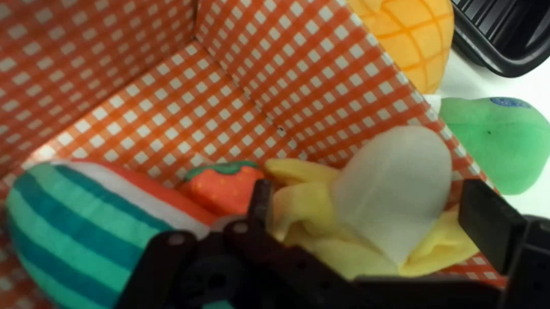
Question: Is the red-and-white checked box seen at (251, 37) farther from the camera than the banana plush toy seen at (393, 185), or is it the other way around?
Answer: red-and-white checked box

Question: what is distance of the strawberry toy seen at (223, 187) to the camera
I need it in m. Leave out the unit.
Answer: 0.173

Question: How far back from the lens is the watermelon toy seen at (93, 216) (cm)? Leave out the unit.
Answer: 13.3

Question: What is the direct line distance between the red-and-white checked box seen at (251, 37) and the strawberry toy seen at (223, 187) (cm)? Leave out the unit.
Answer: 7.9

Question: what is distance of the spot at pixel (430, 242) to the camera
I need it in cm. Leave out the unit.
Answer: 15.8

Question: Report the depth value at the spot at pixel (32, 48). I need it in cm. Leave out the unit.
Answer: 14.5

